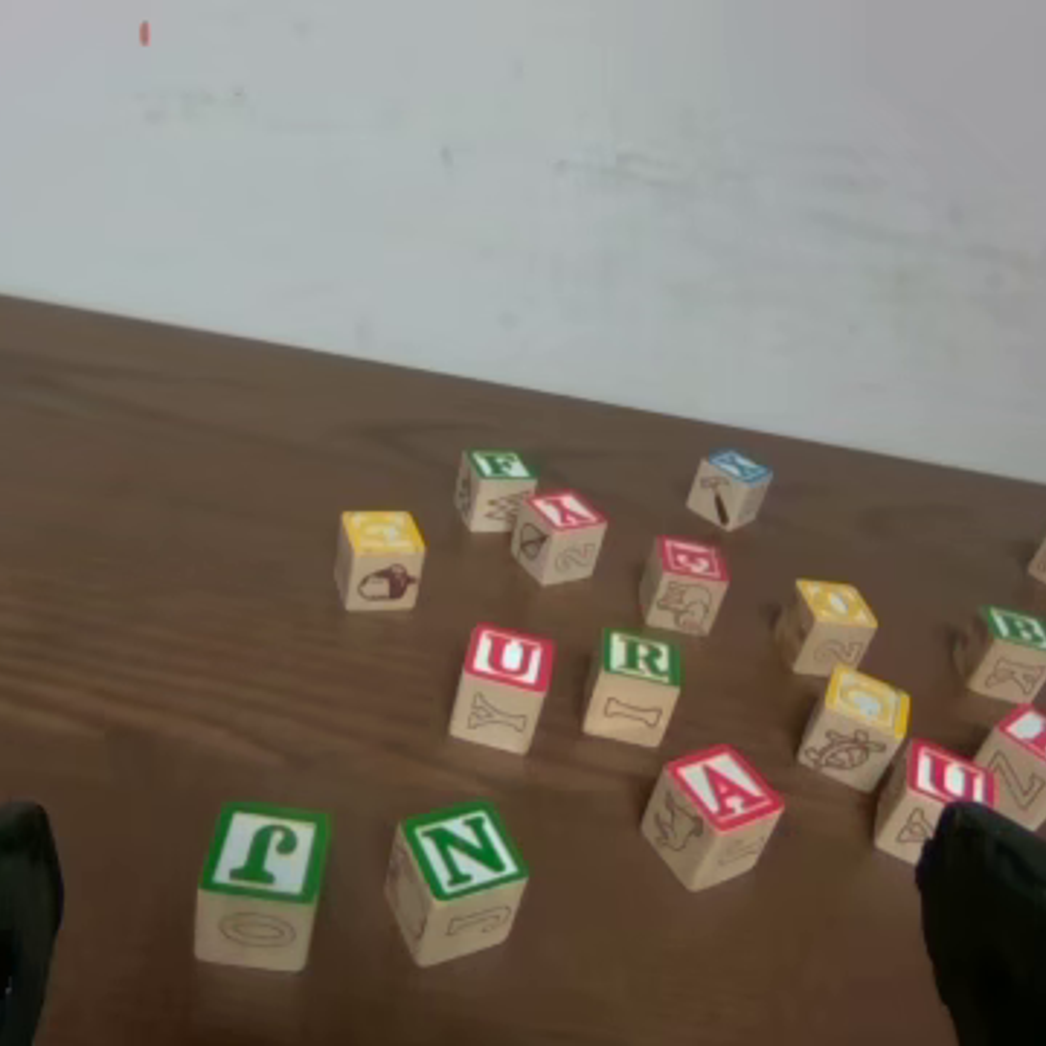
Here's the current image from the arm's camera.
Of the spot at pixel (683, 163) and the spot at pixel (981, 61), the spot at pixel (683, 163) is lower.
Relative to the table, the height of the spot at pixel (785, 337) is 6.5 cm.
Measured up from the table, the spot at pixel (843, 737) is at 2.0 cm.
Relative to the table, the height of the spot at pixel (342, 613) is 0.0 cm.
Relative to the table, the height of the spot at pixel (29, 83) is 12.7 cm.
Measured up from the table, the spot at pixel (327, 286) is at 4.1 cm.
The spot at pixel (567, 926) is 0.0 cm above the table.
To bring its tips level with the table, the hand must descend 16.5 cm.
